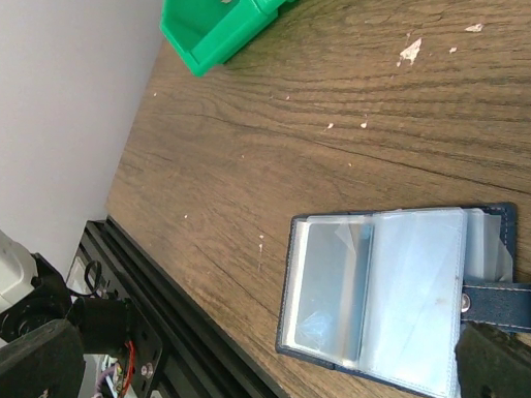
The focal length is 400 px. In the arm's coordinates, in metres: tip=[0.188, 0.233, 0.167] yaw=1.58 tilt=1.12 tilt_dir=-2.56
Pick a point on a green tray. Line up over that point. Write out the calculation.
Green tray: at (209, 44)
Going straight down, the gripper lands at: (513, 363)
Error right in the picture ≈ -0.211 m
Error up in the picture ≈ 0.322 m
Picture right, in the arm's axes = (cos(yaw), sin(yaw)) = (cos(1.58), sin(1.58)) = (-0.009, 1.000)
Picture up, in the arm's axes = (-sin(yaw), cos(yaw)) = (-1.000, -0.009)
Move = error right × picture right + error up × picture up = -0.211 × (-0.009, 1.000) + 0.322 × (-1.000, -0.009) = (-0.320, -0.214) m
Goal = tip + move = (0.188, 0.233) + (-0.320, -0.214) = (-0.132, 0.019) m
Length of the move = √((-0.320)² + (-0.214)²) = 0.385 m
Lined up to begin with (within 0.02 m)? 0.385 ≥ 0.02, so no
